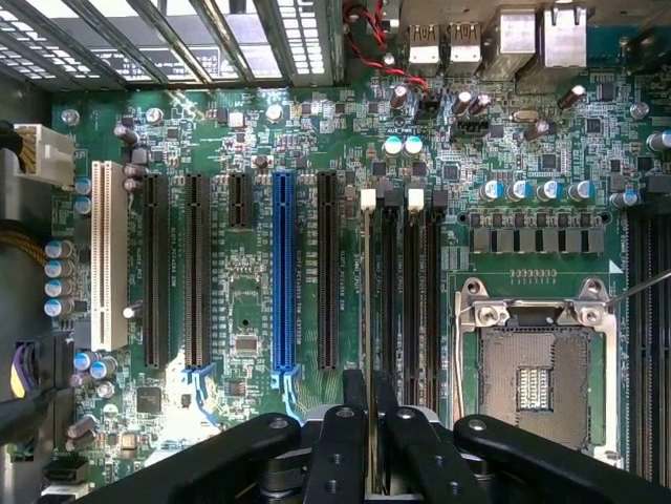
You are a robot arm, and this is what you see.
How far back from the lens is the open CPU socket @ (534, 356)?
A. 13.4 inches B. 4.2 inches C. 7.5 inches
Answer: C.
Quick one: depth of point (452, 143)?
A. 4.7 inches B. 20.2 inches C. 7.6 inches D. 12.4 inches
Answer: C.
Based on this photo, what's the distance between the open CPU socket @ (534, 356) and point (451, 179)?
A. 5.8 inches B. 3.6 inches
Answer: B.
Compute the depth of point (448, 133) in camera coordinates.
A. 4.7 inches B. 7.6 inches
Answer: B.
